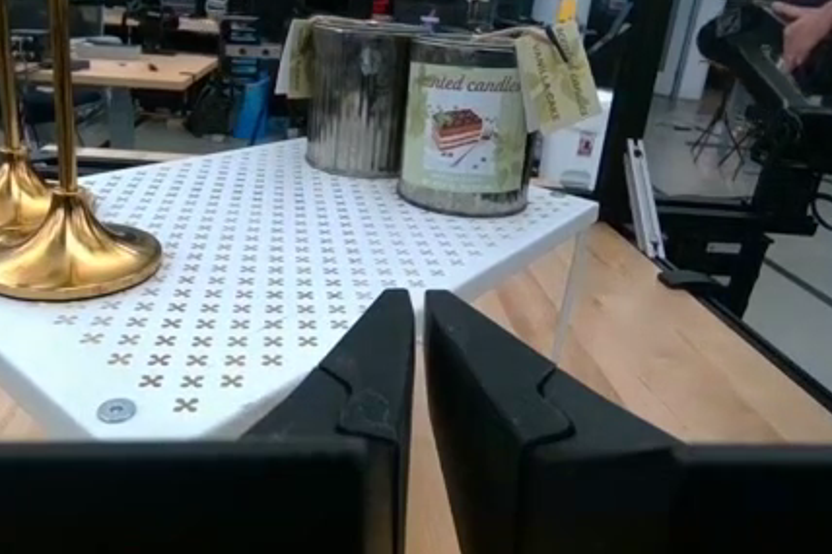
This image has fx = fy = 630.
> Do we move right or left to line up with the label located at (x=467, y=113)?
right
> Do we move right or left to line up with the brass candle stick holder located at (x=78, y=259)?
left
> I'd like the distance from the camera to the label located at (x=467, y=113). In inches, please. Number only.
12.7
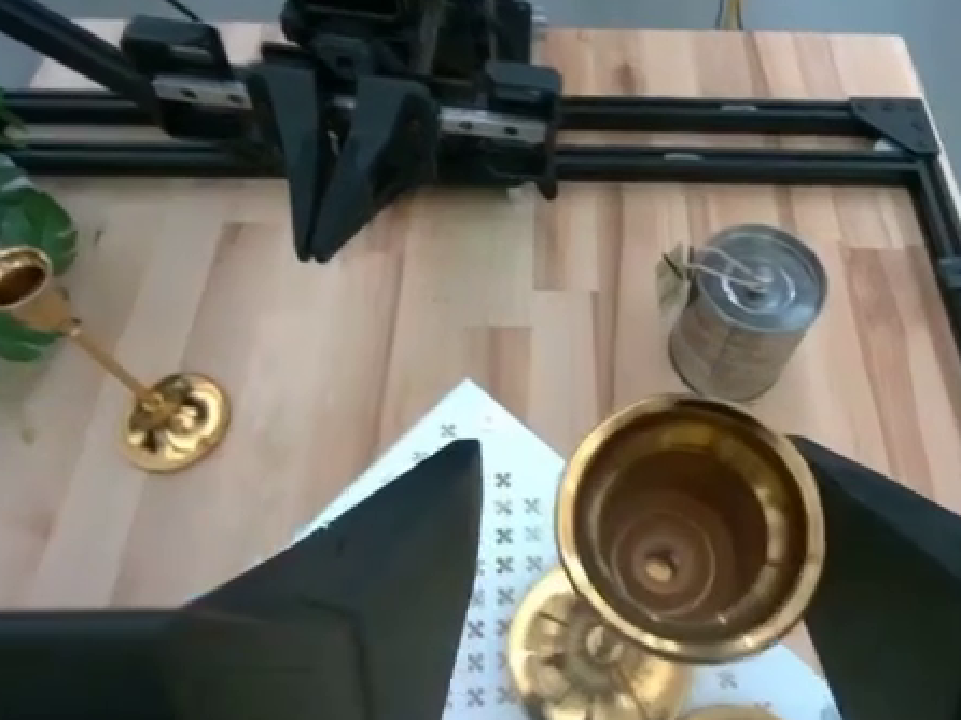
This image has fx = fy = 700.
> Do we move right or left to line up with the labelled tin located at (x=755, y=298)?
right
> I'd like the distance from the camera to the brass candle stick holder located at (x=679, y=589). In inches, please. Number only.
3.5
